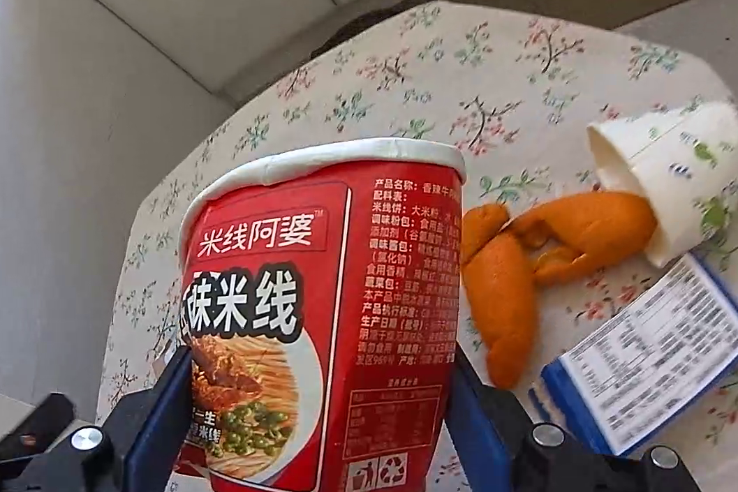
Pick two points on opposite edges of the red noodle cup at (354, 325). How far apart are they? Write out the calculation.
True span: about 6.8 cm
Edge pixels: (182, 320), (456, 329)
Span in the image = sqrt((456 - 182)^2 + (329 - 320)^2) = 274 px
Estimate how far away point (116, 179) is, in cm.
71.3
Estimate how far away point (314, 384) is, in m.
0.086
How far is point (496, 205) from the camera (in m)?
0.223
